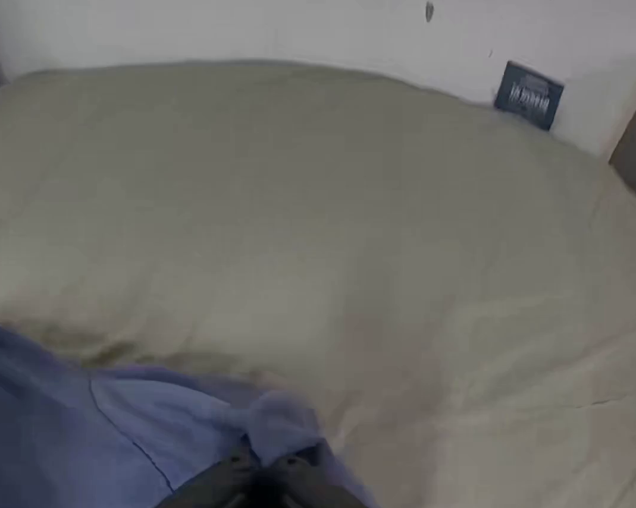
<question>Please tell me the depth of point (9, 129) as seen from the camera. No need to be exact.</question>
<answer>Looks like 55 centimetres.</answer>
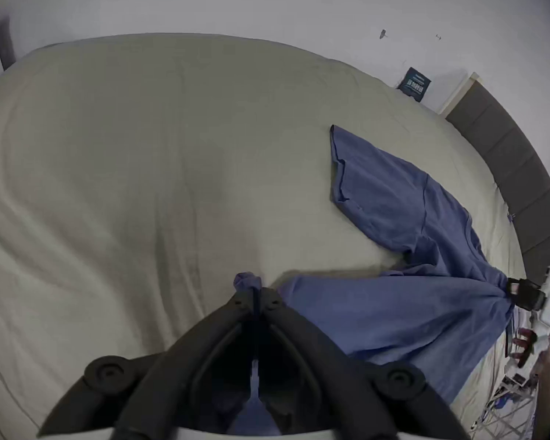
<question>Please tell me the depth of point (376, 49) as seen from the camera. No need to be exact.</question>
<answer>Looks like 59 centimetres.</answer>
